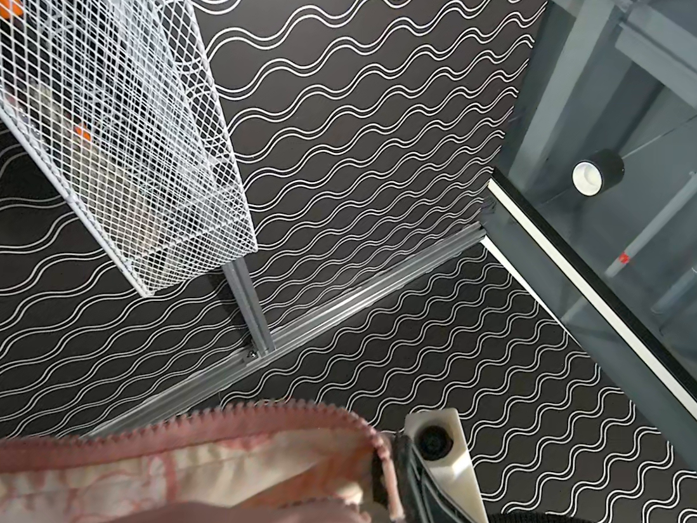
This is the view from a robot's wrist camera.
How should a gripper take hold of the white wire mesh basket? Grip it gently by its sturdy rim so the thin mesh doesn't bend.
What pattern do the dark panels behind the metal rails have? White wavy lines
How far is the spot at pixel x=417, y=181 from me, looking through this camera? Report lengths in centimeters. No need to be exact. 71 centimeters
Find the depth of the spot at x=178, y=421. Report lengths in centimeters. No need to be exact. 13 centimeters
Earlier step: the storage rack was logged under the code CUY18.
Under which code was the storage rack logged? CUY18
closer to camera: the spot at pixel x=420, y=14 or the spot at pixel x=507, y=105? the spot at pixel x=420, y=14
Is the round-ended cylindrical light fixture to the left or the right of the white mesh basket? Right
